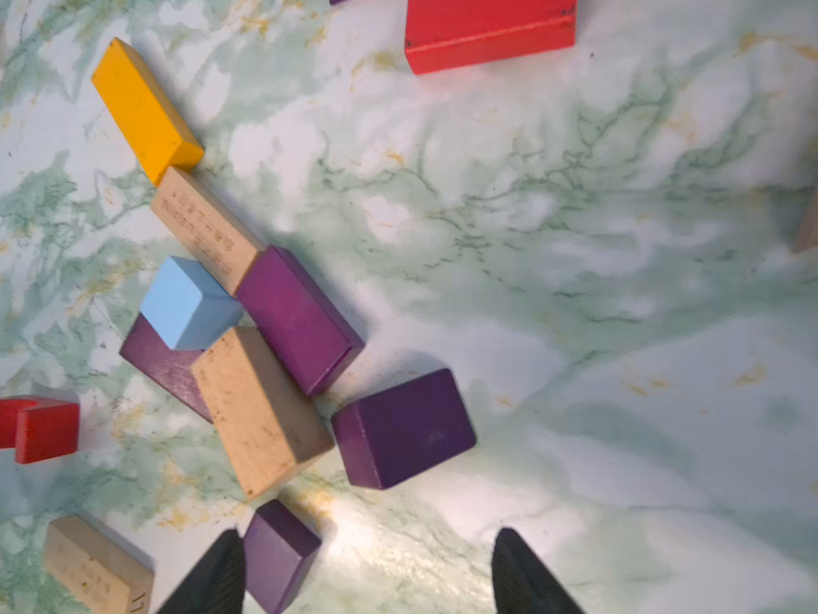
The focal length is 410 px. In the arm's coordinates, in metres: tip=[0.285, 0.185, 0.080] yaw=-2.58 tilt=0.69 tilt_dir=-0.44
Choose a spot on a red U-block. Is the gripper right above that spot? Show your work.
Red U-block: pixel (27, 425)
Going straight down, the gripper lands at: (436, 476)
Error right in the image ≈ -0.223 m
Error up in the image ≈ 0.007 m
Image right, in the arm's axes = (cos(yaw), sin(yaw)) = (cos(-2.58), sin(-2.58)) = (-0.846, -0.533)
Image up, in the arm's axes = (-sin(yaw), cos(yaw)) = (0.533, -0.846)
Move = error right × image right + error up × image up = -0.223 × (-0.846, -0.533) + 0.007 × (0.533, -0.846) = (0.192, 0.113) m
Goal = tip + move = (0.285, 0.185) + (0.192, 0.113) = (0.477, 0.298) m
Length of the move = √(0.192² + 0.113²) = 0.223 m
Lined up (within 0.02 m)? 0.223 ≥ 0.02, so no
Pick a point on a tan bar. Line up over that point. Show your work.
Tan bar: pixel (260, 410)
Going straight down, the gripper lands at: (436, 476)
Error right in the image ≈ -0.062 m
Error up in the image ≈ 0.023 m
Image right, in the arm's axes = (cos(yaw), sin(yaw)) = (cos(-2.58), sin(-2.58)) = (-0.846, -0.533)
Image up, in the arm's axes = (-sin(yaw), cos(yaw)) = (0.533, -0.846)
Move = error right × image right + error up × image up = -0.062 × (-0.846, -0.533) + 0.023 × (0.533, -0.846) = (0.065, 0.014) m
Goal = tip + move = (0.285, 0.185) + (0.065, 0.014) = (0.350, 0.199) m
Length of the move = √(0.065² + 0.014²) = 0.066 m
Lined up already (within 0.02 m)? 0.066 ≥ 0.02, so no
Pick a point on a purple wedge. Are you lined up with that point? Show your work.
Purple wedge: pixel (161, 365)
Going straight down, the gripper lands at: (436, 476)
Error right in the image ≈ -0.133 m
Error up in the image ≈ 0.039 m
Image right, in the arm's axes = (cos(yaw), sin(yaw)) = (cos(-2.58), sin(-2.58)) = (-0.846, -0.533)
Image up, in the arm's axes = (-sin(yaw), cos(yaw)) = (0.533, -0.846)
Move = error right × image right + error up × image up = -0.133 × (-0.846, -0.533) + 0.039 × (0.533, -0.846) = (0.133, 0.038) m
Goal = tip + move = (0.285, 0.185) + (0.133, 0.038) = (0.418, 0.223) m
Length of the move = √(0.133² + 0.038²) = 0.138 m
Lined up (within 0.02 m)? 0.138 ≥ 0.02, so no
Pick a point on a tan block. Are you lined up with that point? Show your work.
Tan block: pixel (97, 573)
Going straight down, the gripper lands at: (436, 476)
Error right in the image ≈ -0.178 m
Error up in the image ≈ -0.064 m
Image right, in the arm's axes = (cos(yaw), sin(yaw)) = (cos(-2.58), sin(-2.58)) = (-0.846, -0.533)
Image up, in the arm's axes = (-sin(yaw), cos(yaw)) = (0.533, -0.846)
Move = error right × image right + error up × image up = -0.178 × (-0.846, -0.533) + (-0.064) × (0.533, -0.846) = (0.116, 0.149) m
Goal = tip + move = (0.285, 0.185) + (0.116, 0.149) = (0.401, 0.334) m
Length of the move = √(0.116² + 0.149²) = 0.189 m
Lined up (within 0.02 m)? 0.189 ≥ 0.02, so no
